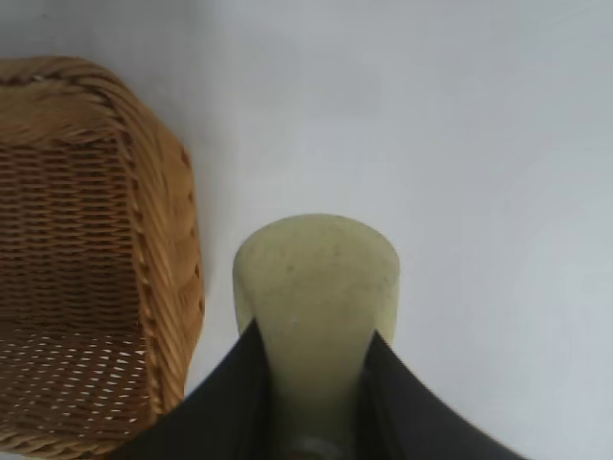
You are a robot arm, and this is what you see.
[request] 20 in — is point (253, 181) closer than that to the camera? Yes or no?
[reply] Yes.
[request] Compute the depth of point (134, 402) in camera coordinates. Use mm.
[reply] It's roughly 265 mm from the lens.
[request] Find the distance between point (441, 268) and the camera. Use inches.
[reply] Somewhere near 10.9 in.
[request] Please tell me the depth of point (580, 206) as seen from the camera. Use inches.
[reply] 10.1 in.
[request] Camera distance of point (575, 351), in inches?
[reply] 11.0 in from the camera.
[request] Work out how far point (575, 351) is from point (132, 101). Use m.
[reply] ~0.267 m
